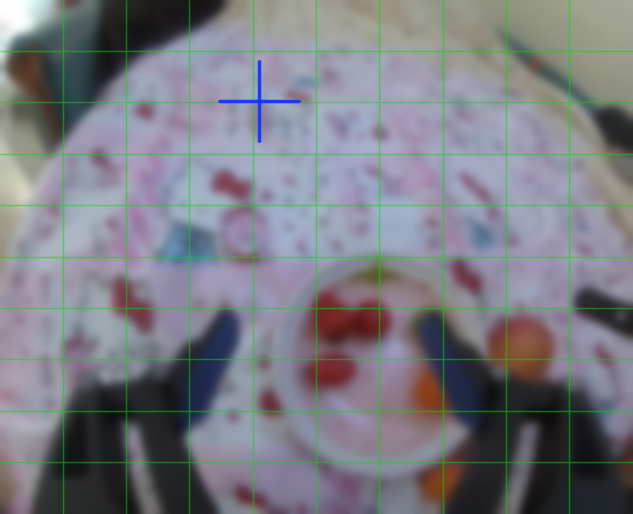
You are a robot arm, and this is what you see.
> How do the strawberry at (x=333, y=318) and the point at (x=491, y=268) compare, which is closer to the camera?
strawberry at (x=333, y=318)
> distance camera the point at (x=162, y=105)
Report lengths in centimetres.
27.4
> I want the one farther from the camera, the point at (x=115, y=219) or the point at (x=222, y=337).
point at (x=115, y=219)
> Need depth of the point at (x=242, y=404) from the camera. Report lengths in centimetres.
18.8
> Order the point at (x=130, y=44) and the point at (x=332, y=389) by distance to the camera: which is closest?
point at (x=332, y=389)
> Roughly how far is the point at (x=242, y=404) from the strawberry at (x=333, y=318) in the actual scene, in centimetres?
10.0
